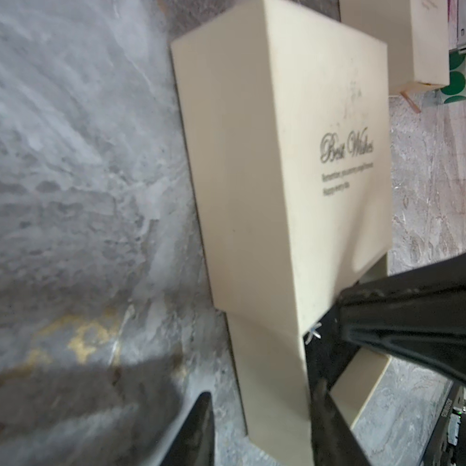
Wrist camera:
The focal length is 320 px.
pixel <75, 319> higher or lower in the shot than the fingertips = higher
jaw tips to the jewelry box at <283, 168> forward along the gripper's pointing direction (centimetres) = 1
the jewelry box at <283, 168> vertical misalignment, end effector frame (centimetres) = up 6
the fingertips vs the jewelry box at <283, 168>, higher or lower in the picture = lower
